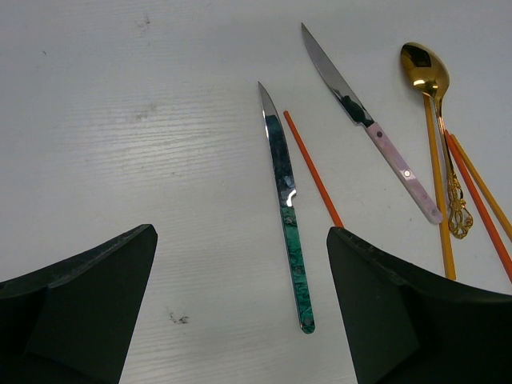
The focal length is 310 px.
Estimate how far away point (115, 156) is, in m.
0.279
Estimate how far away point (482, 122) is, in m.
0.318
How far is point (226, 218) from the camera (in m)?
0.284
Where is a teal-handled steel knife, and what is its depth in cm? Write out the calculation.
Pixel: (290, 232)
Edges: (269, 94), (310, 332)
Apparent size = √((310 - 269)² + (332 - 94)²) = 242 px
Real size ≈ 22.2 cm
Distance = focal length × real size / apparent size = 310 × 22.2 / 242 = 28.4 cm
